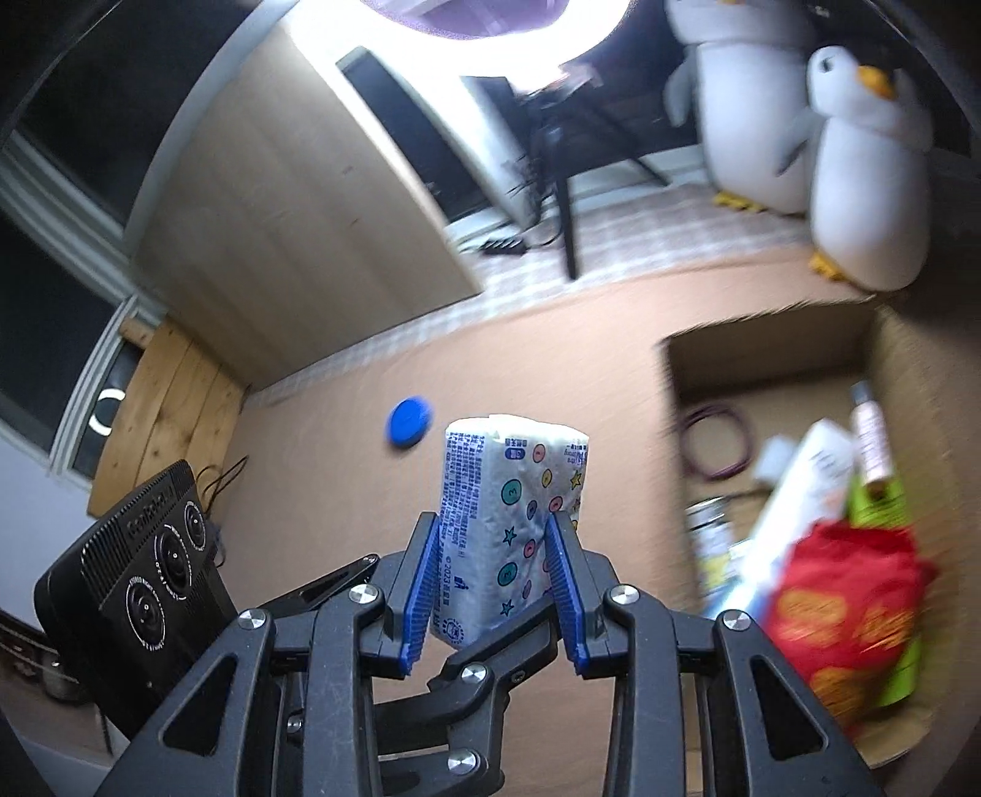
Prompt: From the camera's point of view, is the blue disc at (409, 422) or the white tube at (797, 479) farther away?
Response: blue disc

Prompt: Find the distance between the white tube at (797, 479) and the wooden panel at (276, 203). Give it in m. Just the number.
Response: 0.558

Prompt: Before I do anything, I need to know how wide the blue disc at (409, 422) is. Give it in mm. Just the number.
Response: 59

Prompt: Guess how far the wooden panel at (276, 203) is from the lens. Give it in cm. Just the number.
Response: 34.6

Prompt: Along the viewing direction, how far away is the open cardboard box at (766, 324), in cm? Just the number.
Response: 18.0

